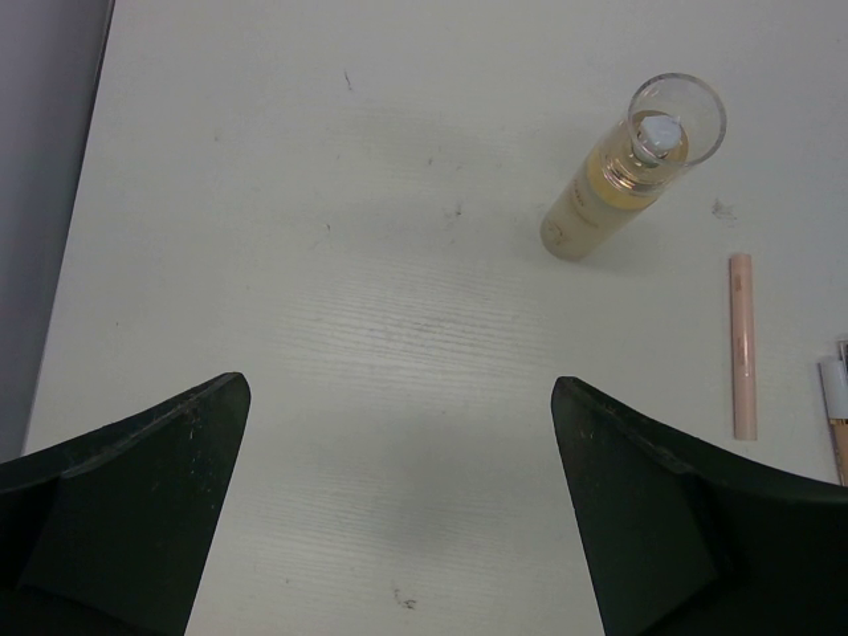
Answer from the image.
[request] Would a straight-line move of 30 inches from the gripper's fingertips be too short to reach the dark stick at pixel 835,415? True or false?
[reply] False
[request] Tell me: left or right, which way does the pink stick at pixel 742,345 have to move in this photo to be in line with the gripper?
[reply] left
